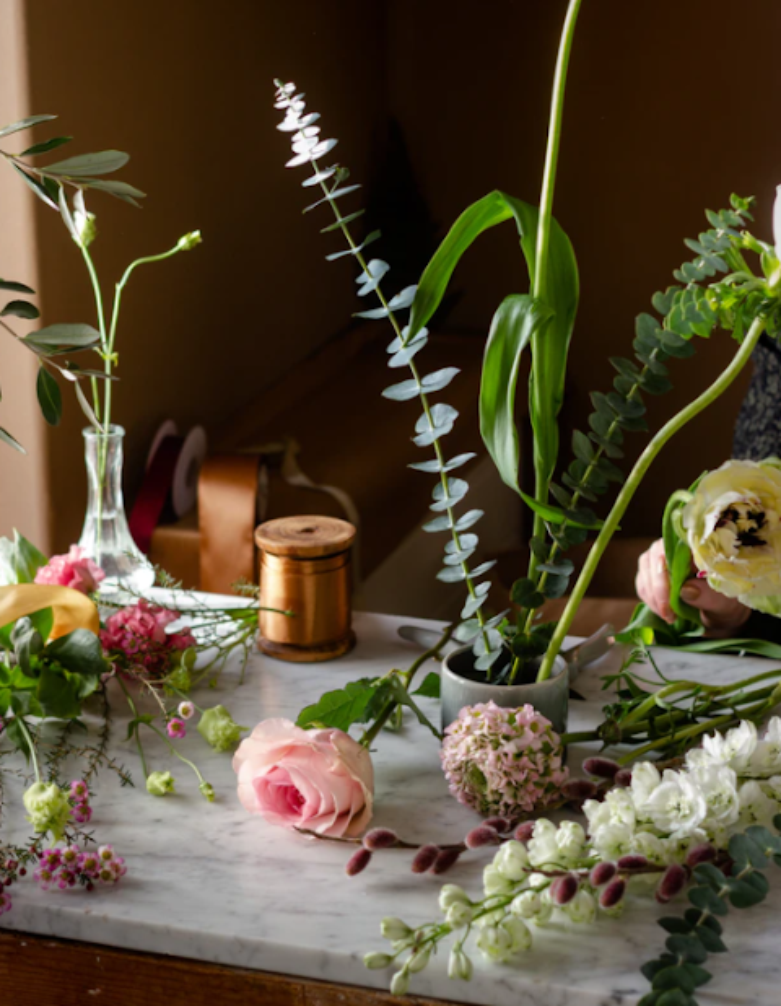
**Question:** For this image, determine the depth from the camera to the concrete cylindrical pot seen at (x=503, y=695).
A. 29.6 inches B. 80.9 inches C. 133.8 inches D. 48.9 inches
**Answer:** D

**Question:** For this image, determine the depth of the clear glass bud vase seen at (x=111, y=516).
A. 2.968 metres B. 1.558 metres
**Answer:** B

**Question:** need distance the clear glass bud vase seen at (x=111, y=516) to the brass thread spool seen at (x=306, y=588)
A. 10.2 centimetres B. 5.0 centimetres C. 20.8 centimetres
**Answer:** C

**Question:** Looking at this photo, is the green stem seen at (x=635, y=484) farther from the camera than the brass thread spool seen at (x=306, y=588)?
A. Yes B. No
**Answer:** B

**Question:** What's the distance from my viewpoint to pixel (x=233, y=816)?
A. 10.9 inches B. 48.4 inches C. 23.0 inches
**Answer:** B

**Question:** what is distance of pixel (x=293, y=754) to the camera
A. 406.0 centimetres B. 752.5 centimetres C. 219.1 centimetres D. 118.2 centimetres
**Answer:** D

